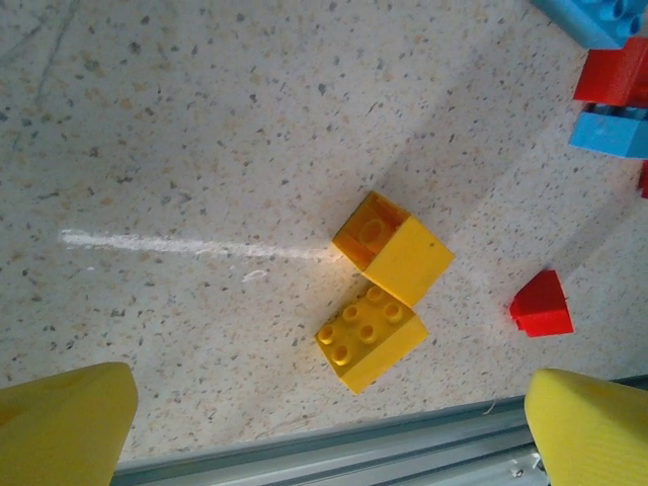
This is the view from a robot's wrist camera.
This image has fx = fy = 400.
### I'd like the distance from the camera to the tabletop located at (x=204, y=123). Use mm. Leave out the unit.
143

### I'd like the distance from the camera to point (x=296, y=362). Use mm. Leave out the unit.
213

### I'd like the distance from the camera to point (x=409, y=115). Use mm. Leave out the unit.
176

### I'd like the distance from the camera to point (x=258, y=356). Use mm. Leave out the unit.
201

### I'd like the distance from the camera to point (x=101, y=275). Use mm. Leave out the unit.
151

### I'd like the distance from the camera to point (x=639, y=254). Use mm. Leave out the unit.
317

